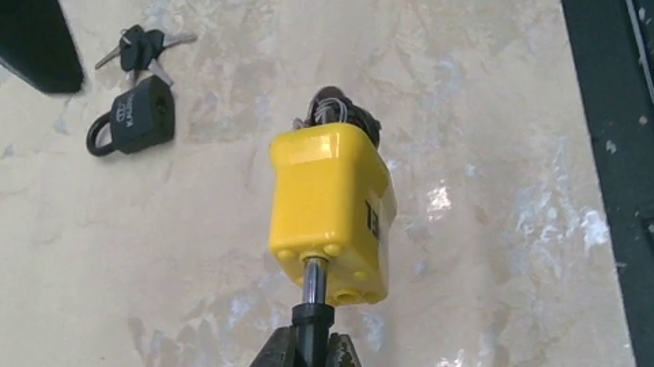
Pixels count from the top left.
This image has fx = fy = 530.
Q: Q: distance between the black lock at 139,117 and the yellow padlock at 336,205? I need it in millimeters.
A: 354 mm
